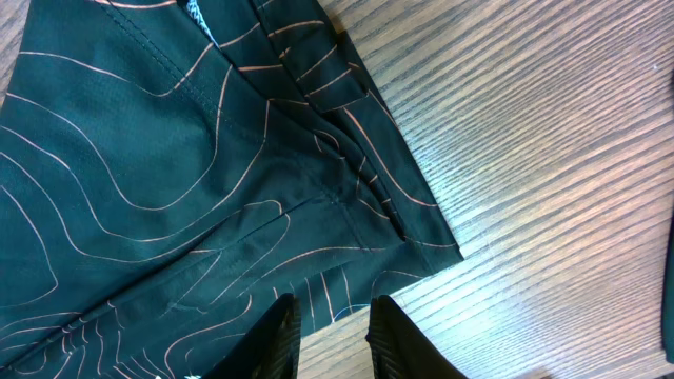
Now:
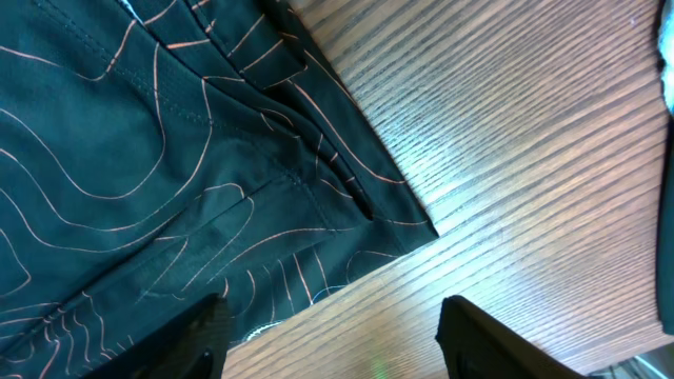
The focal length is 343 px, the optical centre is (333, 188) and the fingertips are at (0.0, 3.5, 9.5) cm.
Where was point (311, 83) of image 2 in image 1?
[360, 109]
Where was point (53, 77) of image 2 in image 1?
[119, 90]
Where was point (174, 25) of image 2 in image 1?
[249, 50]
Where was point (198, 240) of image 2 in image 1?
[231, 254]
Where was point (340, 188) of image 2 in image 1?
[378, 209]
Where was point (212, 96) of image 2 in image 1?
[272, 117]
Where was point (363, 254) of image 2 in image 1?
[390, 273]
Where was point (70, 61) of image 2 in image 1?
[139, 77]
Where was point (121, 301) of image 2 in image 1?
[146, 313]
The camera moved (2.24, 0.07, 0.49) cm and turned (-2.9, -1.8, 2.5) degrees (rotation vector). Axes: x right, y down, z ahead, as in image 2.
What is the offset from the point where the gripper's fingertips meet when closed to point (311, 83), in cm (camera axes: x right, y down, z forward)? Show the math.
In image 1: (360, 109)
Lens distortion: small
Without the rotation = (360, 109) rotated by (2.9, 1.8, -2.5) degrees = (367, 89)
Parallax in x = 367 − 311 = 56 px
Pixels from centre = 367 − 333 = 34 px
Depth = (focal length × move right − pixels from centre × move ahead) ÷ parallax = (343 × 2.24 − 34 × 0.49) ÷ 56 = (768.32 − 16.66) ÷ 56 = 751.66 ÷ 56 = 13.4 cm
Right of the camera = (x − centre x) × depth ÷ focal length = (311 − 333) × 13.4 ÷ 343 = -0.9 cm
Down from the camera = (y − centre y) × depth ÷ focal length = (83 − 188) × 13.4 ÷ 343 = -4.1 cm
From the fingertips = (right, down, depth) − fingertips = (-0.9, -4.1, 13.4) − (0.0, 3.5, 9.5) = (-0.9, -7.6, 3.9) cm
Between the fingers? no
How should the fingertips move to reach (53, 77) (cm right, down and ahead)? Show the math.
In image 1: (119, 90)
Lens distortion: small
Without the rotation = (119, 90) rotated by (2.9, 1.8, -2.5) degrees = (126, 82)
Parallax in x = 126 − 53 = 73 px
Pixels from centre = 126 − 333 = -207 px
Depth = (focal length × move right − pixels from centre × move ahead) ÷ parallax = (343 × 2.24 − (-207) × 0.49) ÷ 73 = (768.32 − (-101.43)) ÷ 73 = 869.75 ÷ 73 = 11.9 cm
Right of the camera ≈ -9.9 cm
Down from the camera ≈ -3.9 cm
From the fingertips = (right, down, depth) − fingertips = (-9.9, -3.9, 11.9) − (0.0, 3.5, 9.5) = (-9.9, -7.4, 2.4) cm
Between the fingers? no
